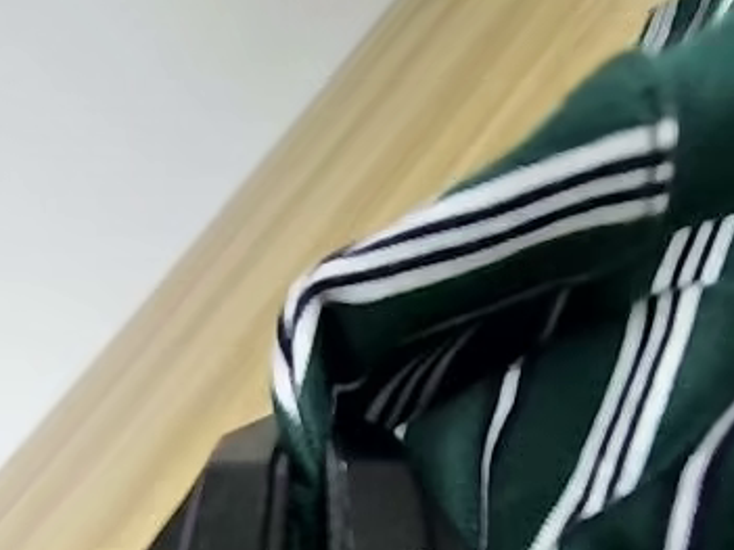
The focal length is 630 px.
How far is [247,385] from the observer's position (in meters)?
0.344

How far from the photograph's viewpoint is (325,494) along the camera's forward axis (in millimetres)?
71

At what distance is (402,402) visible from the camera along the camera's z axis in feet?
0.302

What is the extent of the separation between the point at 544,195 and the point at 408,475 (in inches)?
1.52

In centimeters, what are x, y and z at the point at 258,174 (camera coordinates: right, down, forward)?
(-11.4, -10.3, 66.6)

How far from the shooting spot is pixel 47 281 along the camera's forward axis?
21.78 inches

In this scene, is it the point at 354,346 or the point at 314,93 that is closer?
the point at 354,346

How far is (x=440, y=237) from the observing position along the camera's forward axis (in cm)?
8.2

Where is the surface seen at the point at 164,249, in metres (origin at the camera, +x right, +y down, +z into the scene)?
(-0.202, -0.025, 0.618)

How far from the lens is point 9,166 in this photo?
21.38 inches

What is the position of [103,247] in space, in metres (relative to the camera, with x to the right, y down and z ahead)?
(-0.250, -0.026, 0.583)

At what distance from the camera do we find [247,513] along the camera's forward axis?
0.065 m

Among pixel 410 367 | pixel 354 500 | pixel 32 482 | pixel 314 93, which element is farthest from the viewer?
pixel 314 93

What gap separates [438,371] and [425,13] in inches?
24.82

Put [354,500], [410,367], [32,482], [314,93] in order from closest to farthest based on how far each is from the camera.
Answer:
[354,500], [410,367], [32,482], [314,93]

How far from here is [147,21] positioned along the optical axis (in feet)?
2.033

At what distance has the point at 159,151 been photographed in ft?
2.031

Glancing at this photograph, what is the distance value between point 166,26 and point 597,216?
633 mm

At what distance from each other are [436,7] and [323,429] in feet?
2.134

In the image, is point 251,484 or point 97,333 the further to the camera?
point 97,333

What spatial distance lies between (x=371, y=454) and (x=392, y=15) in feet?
2.412

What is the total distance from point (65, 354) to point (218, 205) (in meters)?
0.213
